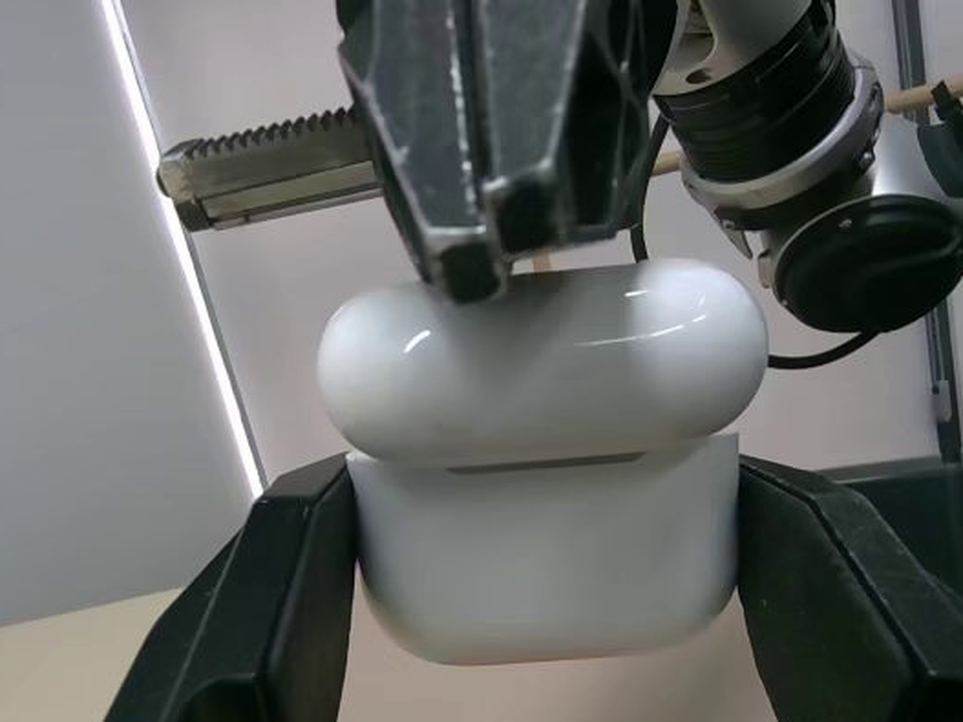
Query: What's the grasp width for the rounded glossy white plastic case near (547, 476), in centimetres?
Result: roughly 5 cm
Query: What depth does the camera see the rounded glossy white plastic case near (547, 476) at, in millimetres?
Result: The depth is 87 mm.
